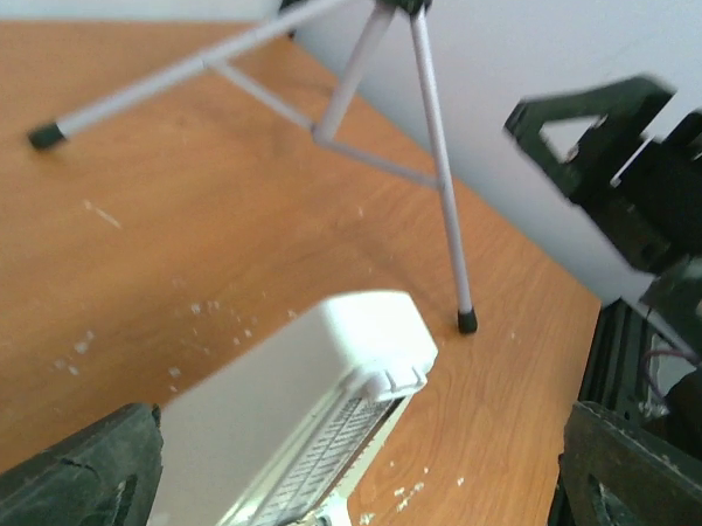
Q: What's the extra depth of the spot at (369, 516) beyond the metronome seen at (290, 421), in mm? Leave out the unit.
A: 161
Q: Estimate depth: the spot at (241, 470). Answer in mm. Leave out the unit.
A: 158
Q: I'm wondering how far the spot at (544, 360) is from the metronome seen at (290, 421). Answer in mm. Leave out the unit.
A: 443
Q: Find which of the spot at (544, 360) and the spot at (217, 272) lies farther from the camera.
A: spot at (544, 360)
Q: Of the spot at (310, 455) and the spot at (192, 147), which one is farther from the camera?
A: spot at (192, 147)
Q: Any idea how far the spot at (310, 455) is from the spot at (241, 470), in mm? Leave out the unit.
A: 25
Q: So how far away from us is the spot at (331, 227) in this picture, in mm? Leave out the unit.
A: 491
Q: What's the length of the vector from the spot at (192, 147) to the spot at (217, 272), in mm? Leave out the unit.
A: 163
